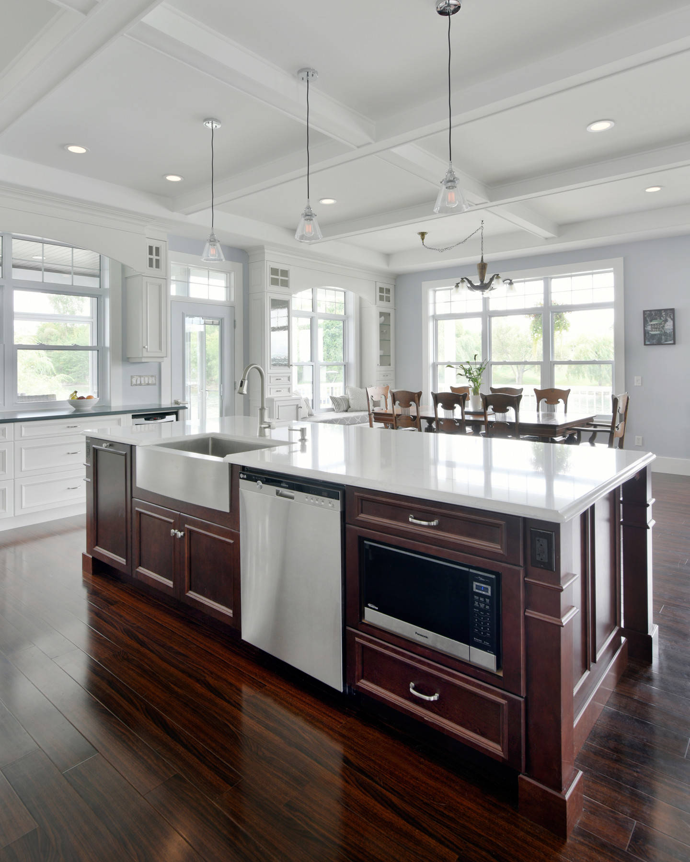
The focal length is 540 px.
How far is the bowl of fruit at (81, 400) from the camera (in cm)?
500.4
